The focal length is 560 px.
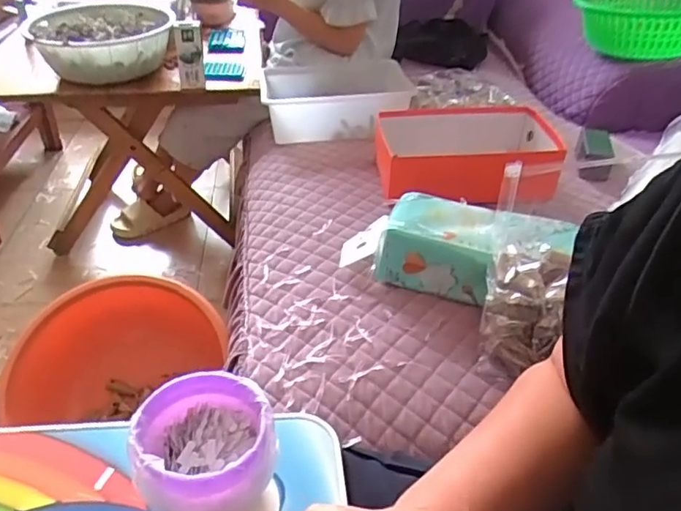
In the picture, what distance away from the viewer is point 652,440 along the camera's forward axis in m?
0.24

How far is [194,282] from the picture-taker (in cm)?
152.4

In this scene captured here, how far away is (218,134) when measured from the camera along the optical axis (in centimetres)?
143.5

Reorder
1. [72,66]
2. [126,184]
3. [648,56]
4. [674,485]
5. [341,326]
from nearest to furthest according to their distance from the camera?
[674,485] → [341,326] → [72,66] → [648,56] → [126,184]

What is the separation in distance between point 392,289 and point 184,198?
867mm

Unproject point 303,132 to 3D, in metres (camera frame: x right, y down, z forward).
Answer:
(-0.081, -0.268, 1.223)

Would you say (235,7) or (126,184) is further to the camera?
(126,184)

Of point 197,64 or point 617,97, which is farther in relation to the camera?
point 617,97

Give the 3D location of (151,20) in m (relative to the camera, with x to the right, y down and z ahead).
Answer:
(-0.430, -0.532, 1.262)

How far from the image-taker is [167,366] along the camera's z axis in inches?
37.01

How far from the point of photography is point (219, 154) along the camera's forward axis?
1.52m

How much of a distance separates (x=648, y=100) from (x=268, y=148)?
944mm

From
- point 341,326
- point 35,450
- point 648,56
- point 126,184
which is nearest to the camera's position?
point 35,450

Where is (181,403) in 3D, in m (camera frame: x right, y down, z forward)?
(-0.143, 0.132, 0.487)

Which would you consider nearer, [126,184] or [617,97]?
[617,97]

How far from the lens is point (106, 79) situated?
1221mm

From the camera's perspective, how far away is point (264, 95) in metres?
1.19

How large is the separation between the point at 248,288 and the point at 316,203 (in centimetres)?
24.2

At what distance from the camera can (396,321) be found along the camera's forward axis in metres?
0.76

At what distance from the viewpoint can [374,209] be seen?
1.00 m

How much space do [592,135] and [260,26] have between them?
0.92 m

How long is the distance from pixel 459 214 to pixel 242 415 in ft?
1.56

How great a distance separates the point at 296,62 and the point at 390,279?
30.32 inches
